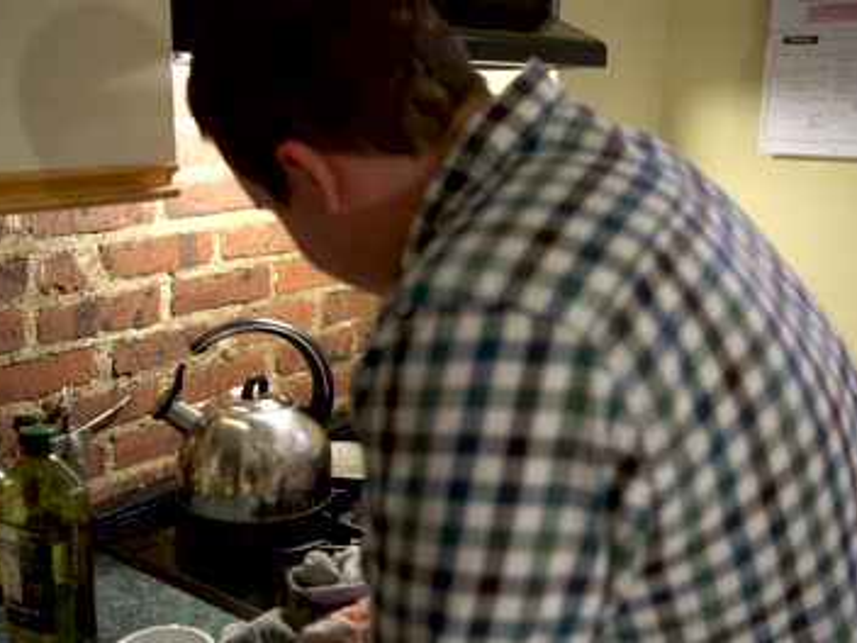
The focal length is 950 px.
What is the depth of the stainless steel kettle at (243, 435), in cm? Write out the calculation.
Edges: (243, 318), (243, 524)
Real size ≈ 26.8 cm
Apparent size = 524 − 318 = 206 px
Distance from the camera = focal length × real size ÷ apparent size = 950 × 26.8 ÷ 206 = 123.6 cm
